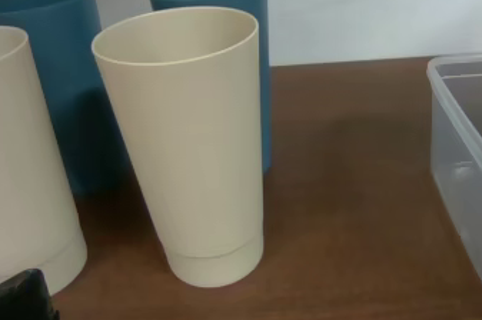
Would swinging the camera right bring the blue cup seen at (50, 7) closer to the middle of the image? Answer in JSON.
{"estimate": "no"}
To slide the blue cup seen at (50, 7) toward the centre of the photo, which side of it should I push, right or left? Answer in JSON.
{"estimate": "left"}
